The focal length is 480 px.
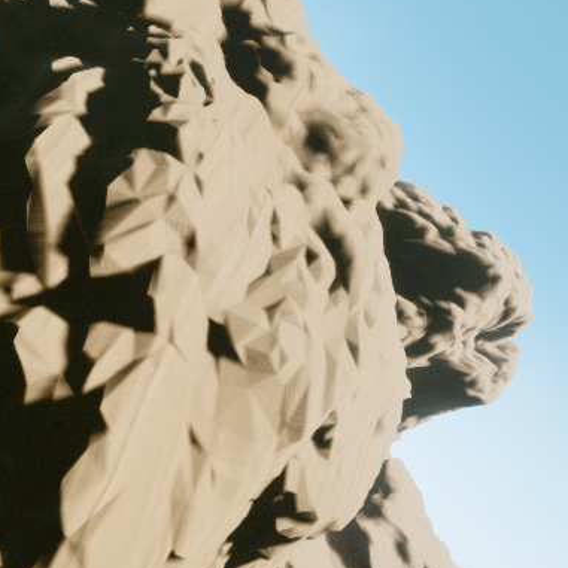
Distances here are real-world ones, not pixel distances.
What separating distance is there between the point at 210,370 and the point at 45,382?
448 cm

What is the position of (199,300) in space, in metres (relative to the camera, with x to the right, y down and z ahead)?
(-2.58, 0.49, 15.64)

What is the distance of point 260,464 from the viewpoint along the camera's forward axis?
14.8 meters

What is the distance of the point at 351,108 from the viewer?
29.3m

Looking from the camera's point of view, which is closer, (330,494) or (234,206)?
(234,206)

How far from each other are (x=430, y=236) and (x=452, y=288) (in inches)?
188

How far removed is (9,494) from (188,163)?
410 inches

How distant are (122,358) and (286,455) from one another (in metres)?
6.17

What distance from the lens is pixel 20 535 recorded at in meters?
11.1

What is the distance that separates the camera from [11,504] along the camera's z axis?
37.6 feet

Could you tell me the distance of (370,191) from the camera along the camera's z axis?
2697cm

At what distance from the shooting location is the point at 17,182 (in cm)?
1444

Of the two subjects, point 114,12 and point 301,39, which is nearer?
point 114,12

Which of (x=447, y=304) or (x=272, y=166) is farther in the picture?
(x=447, y=304)

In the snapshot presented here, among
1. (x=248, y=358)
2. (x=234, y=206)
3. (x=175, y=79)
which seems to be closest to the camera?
(x=248, y=358)

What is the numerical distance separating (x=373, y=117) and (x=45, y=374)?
24.9 m

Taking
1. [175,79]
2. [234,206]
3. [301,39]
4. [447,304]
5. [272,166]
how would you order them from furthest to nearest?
[447,304] → [301,39] → [272,166] → [175,79] → [234,206]

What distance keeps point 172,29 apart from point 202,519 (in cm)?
1983

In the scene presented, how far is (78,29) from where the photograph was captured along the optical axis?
19.7 meters

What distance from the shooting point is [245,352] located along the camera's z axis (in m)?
16.0

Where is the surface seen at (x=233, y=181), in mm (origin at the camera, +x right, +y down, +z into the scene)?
(-1784, -3887, 18135)

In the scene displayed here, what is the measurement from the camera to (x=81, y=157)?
590 inches

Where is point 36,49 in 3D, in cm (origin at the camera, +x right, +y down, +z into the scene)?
(-888, -860, 1846)
